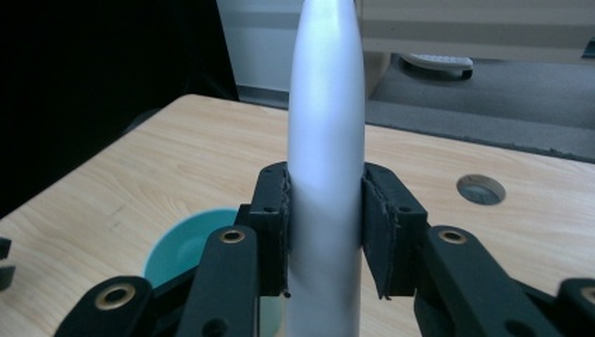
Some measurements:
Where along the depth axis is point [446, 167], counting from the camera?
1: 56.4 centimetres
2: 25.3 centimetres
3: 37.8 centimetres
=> 3
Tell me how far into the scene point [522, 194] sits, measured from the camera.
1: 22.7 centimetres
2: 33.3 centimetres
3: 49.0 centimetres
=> 2
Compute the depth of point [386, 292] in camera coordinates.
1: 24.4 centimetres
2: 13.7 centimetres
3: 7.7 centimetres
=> 3
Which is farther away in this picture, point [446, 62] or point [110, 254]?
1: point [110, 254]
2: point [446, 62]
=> 2
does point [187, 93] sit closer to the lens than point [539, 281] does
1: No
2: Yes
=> 1
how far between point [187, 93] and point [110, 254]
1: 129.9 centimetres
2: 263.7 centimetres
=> 1
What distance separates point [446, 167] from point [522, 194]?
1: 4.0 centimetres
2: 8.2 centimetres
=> 2
